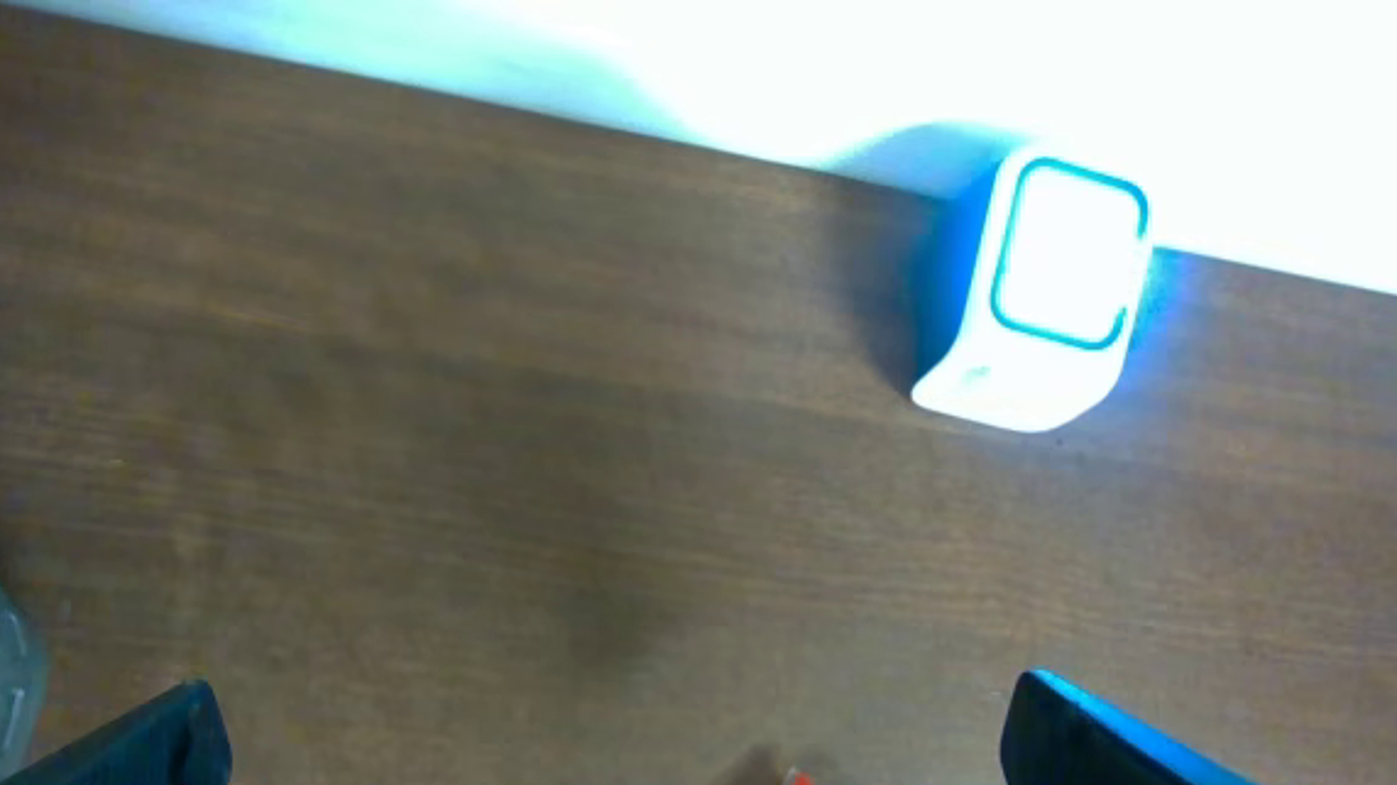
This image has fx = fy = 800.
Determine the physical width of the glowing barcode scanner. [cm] 10.5
